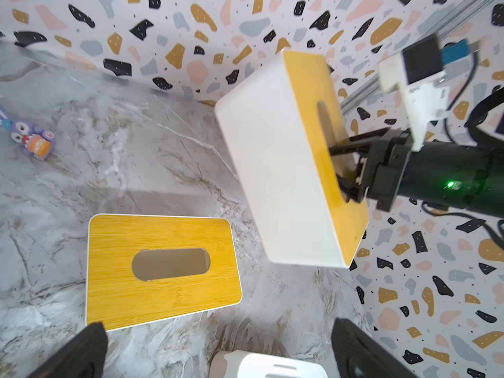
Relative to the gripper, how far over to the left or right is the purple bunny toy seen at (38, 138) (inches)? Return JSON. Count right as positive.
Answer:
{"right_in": -10.5}
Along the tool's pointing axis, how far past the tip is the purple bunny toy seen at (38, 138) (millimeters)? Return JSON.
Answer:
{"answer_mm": 276}
